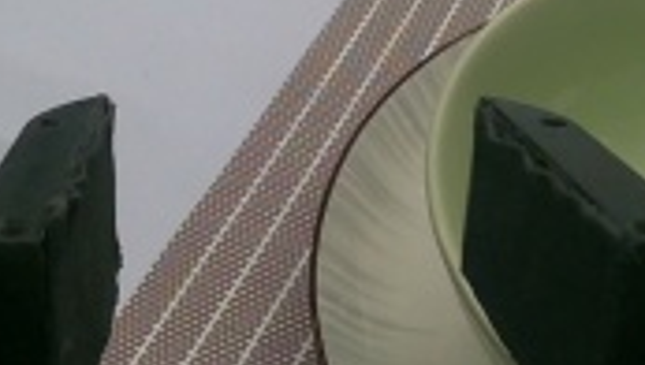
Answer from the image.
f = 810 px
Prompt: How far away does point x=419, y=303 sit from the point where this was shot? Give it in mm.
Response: 202 millimetres

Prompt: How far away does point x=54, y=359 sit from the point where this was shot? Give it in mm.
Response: 72 millimetres

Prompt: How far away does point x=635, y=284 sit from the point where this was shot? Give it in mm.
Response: 73 millimetres

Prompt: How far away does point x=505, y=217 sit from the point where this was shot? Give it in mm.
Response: 92 millimetres

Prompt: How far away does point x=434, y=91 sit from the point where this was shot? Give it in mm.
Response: 223 millimetres

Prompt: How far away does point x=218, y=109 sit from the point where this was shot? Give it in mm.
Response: 263 millimetres

